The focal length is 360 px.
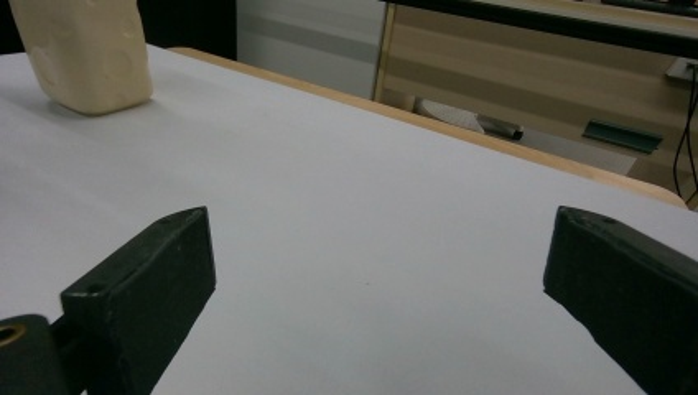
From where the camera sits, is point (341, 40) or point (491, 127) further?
point (491, 127)

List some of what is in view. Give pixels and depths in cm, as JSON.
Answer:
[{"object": "cup", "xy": [84, 55], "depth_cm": 31.6}]

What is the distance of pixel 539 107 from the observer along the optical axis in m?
1.277

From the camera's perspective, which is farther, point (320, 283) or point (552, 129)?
point (552, 129)

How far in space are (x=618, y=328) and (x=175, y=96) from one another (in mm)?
449

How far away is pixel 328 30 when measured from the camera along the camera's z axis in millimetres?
1490

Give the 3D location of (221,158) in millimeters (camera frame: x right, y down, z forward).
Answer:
(-109, -33, 309)

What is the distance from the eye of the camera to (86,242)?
0.210m

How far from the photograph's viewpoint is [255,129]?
366 mm

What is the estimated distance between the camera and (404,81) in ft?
4.842

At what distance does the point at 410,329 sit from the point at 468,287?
0.053 meters

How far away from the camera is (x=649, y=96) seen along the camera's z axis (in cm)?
110.0

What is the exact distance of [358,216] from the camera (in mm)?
264

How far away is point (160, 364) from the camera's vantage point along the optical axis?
0.229 feet

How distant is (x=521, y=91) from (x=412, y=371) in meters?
1.343

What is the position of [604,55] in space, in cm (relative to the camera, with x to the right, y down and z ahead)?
(80.1, -44.3, 110.7)

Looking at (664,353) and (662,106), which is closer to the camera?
(664,353)

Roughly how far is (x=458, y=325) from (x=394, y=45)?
4.607 feet
